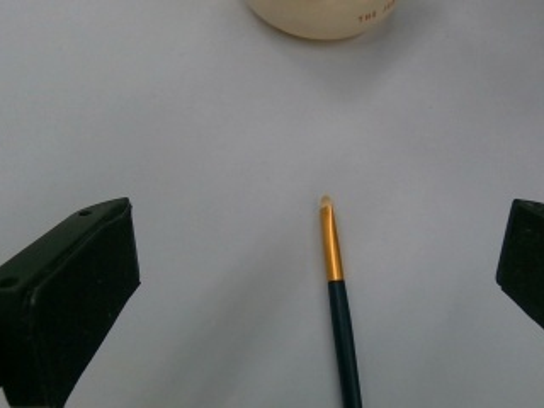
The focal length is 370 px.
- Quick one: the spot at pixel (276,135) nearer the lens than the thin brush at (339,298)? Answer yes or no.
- no
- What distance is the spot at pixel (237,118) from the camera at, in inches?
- Estimated at 7.9 in.
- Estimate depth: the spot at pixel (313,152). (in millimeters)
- Approximately 194 mm.
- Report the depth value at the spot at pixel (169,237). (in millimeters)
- It's about 174 mm away.
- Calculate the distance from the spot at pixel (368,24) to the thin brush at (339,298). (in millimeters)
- I get 154 mm.
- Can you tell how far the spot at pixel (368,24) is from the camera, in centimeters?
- Estimated at 20.9 cm.
